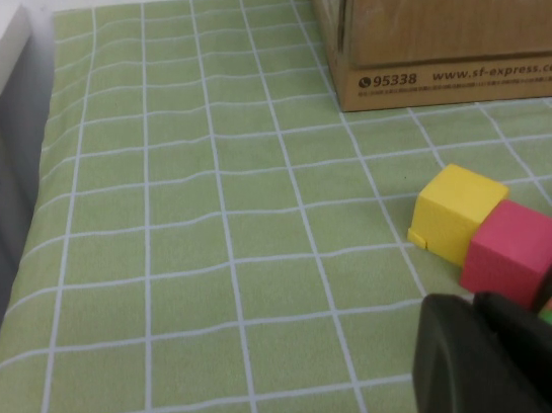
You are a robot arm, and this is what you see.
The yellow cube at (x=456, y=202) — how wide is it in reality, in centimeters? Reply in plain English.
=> The yellow cube at (x=456, y=202) is approximately 3.4 centimeters in width.
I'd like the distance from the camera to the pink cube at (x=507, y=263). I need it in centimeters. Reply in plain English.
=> Seen from the camera, the pink cube at (x=507, y=263) lies at a depth of 29.5 centimeters.
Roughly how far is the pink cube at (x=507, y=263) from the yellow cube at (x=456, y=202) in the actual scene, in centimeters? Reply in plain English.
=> Going straight from the pink cube at (x=507, y=263) to the yellow cube at (x=456, y=202) covers 4.1 centimeters.
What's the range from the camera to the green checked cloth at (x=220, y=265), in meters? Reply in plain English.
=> Along the camera's viewing axis, the green checked cloth at (x=220, y=265) is 0.342 meters out.
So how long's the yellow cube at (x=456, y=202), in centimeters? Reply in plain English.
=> The longest measurement of the yellow cube at (x=456, y=202) is around 4.9 centimeters.
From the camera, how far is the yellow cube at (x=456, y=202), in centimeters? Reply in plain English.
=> Along the camera's viewing axis, the yellow cube at (x=456, y=202) is 32.1 centimeters out.
